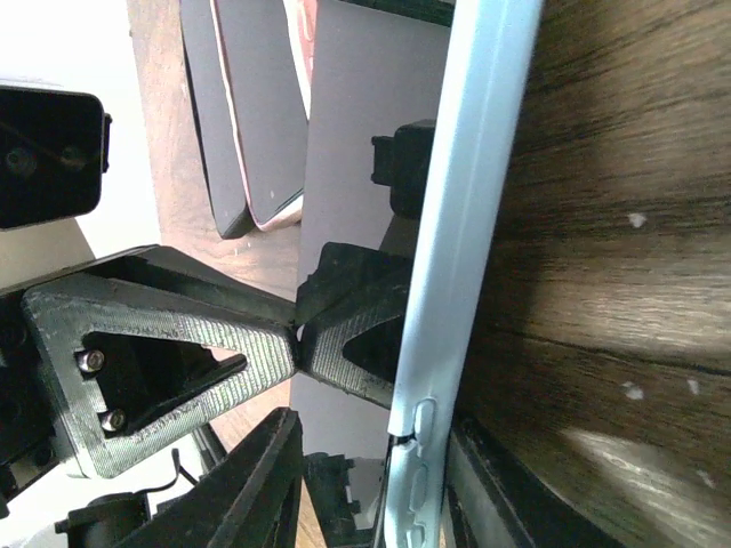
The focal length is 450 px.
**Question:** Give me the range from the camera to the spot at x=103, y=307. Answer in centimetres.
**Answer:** 13.0 cm.

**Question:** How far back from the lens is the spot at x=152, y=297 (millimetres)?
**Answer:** Close to 137 mm.

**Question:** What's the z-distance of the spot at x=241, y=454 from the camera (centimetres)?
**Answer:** 7.0 cm or so.

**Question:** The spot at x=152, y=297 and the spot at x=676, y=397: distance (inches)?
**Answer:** roughly 5.2 in

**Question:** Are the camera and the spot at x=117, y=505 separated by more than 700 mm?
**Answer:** No

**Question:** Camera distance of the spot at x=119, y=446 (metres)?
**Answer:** That's 0.140 m.

